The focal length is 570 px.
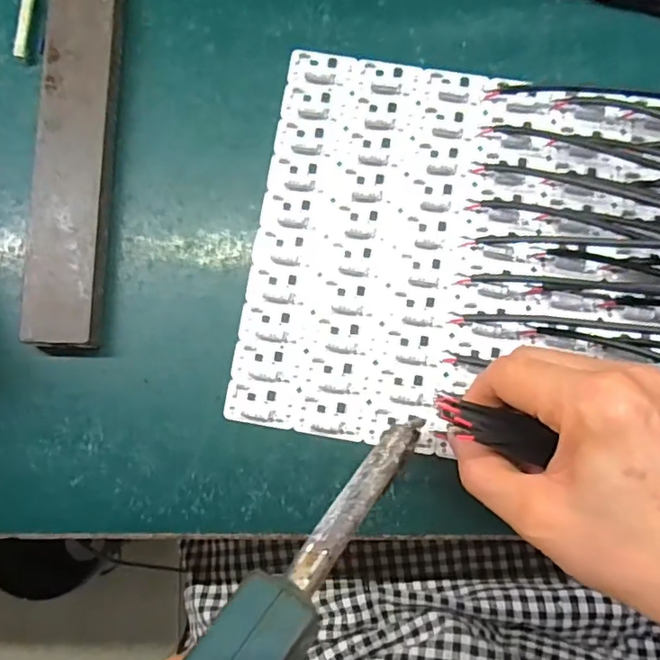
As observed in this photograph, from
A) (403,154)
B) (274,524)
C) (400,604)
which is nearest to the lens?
(274,524)

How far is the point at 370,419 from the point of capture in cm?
27.8

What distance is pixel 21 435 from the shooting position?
0.914 ft

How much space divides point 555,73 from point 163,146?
0.209m

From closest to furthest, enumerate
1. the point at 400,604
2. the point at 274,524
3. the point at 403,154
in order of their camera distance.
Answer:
1. the point at 274,524
2. the point at 403,154
3. the point at 400,604

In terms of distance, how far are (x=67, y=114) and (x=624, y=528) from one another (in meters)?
0.306

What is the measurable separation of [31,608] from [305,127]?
961 millimetres

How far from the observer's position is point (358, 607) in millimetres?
344

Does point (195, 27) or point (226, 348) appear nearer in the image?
point (226, 348)

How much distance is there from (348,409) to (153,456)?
3.93 inches

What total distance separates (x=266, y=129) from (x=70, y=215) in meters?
0.109

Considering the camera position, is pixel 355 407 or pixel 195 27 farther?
pixel 195 27

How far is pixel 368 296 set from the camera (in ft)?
0.943

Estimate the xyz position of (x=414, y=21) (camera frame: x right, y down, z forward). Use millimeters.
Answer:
(45, -164, 314)

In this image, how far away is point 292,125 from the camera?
0.302 meters

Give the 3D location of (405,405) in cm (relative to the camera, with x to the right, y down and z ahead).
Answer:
(3.7, 3.8, 27.8)

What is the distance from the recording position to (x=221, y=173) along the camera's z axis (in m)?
0.301

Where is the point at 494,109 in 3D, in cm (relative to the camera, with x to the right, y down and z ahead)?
(8.5, -11.3, 30.2)

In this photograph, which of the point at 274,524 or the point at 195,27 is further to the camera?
the point at 195,27

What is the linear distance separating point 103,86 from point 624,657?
443 millimetres

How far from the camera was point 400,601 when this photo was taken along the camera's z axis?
1.138 ft

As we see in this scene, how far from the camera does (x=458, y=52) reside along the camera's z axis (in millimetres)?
311

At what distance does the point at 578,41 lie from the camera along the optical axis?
310mm
